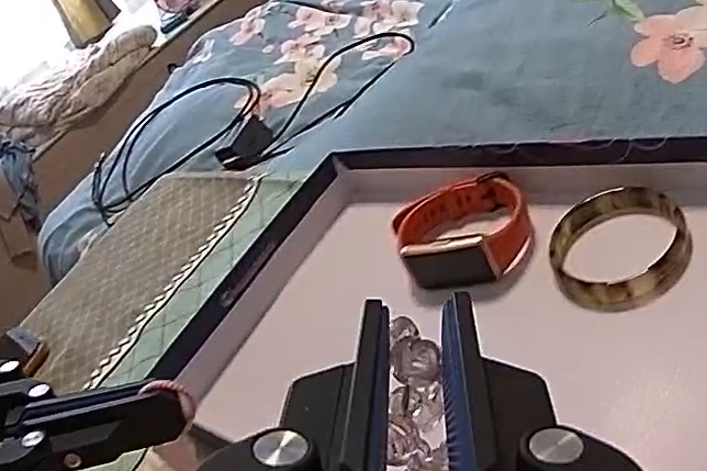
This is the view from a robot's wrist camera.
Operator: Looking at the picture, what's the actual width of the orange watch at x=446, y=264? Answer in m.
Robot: roughly 0.061 meters
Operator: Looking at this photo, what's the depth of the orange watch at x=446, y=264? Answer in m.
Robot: roughly 0.302 meters
